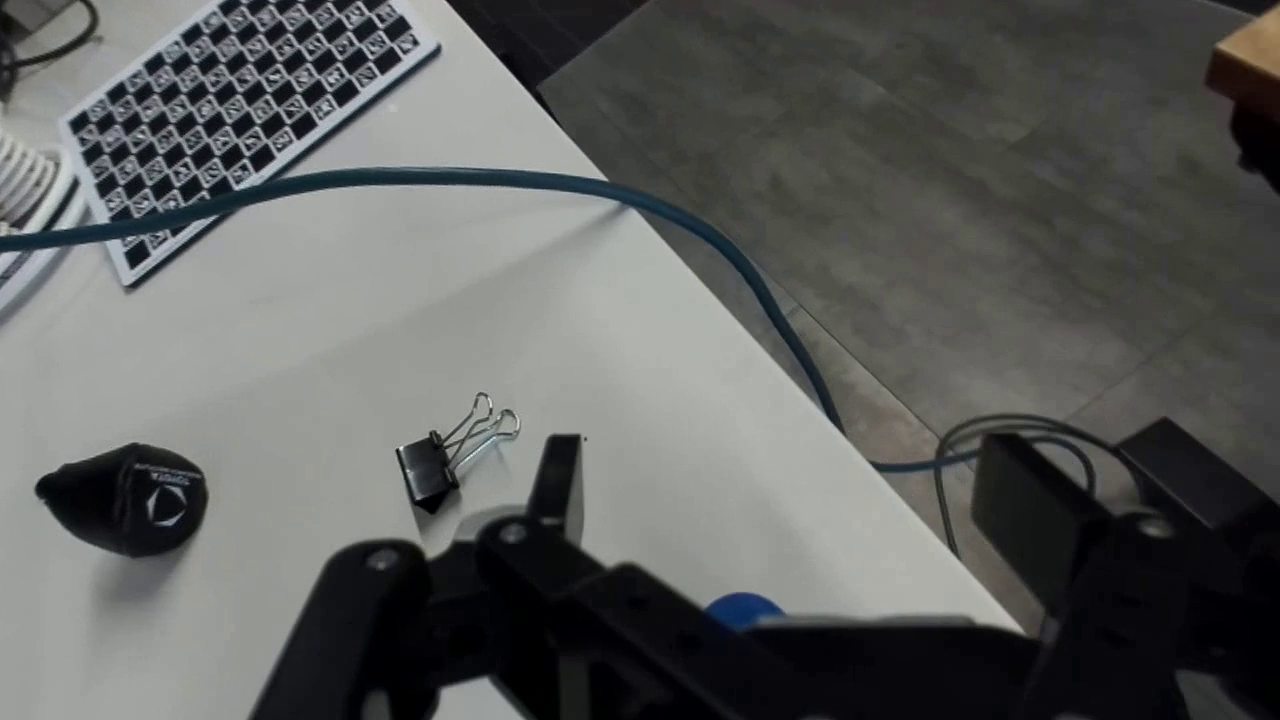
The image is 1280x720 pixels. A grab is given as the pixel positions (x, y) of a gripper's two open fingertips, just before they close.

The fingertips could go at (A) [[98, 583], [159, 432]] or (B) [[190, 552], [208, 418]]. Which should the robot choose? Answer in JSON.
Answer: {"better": "A", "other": "slips"}

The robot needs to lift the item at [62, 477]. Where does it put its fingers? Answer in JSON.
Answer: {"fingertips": [[91, 569], [178, 432]]}

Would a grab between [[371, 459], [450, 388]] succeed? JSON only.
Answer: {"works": false, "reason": "misses"}

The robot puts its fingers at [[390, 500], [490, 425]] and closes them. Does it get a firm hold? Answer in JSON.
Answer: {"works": true}

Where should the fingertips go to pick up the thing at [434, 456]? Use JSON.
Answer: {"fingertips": [[419, 417], [462, 537]]}

